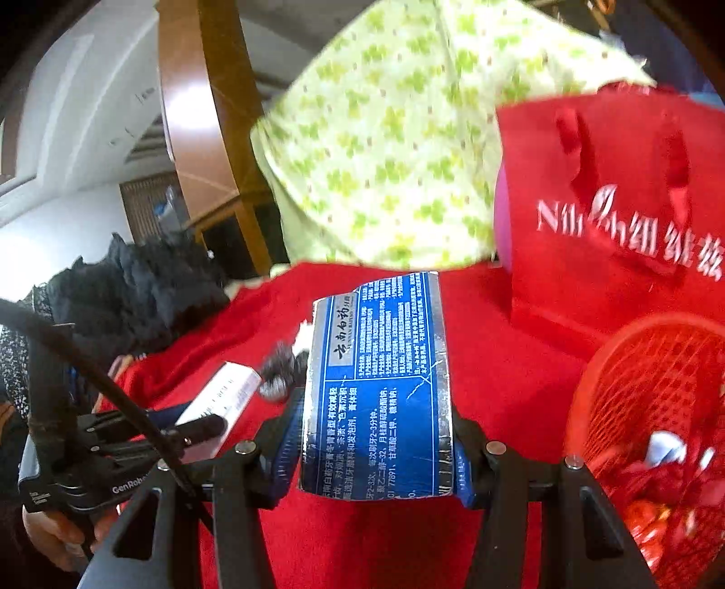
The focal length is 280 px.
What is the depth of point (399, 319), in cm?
11.1
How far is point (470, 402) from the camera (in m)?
0.30
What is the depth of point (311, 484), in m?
0.09
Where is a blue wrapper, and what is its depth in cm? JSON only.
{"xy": [376, 414], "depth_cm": 9.6}
